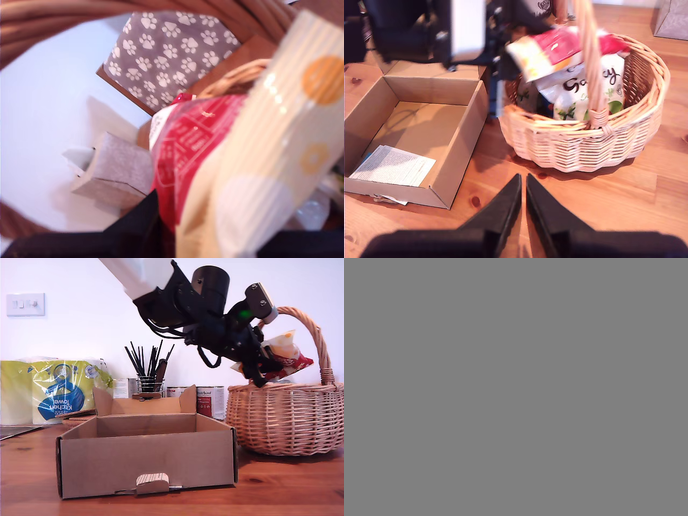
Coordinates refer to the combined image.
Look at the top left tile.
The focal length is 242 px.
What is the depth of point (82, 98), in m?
0.617
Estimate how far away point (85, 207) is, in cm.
51.1
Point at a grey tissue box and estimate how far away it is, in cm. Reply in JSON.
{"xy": [115, 171], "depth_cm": 43.8}
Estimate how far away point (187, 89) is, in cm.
54.1
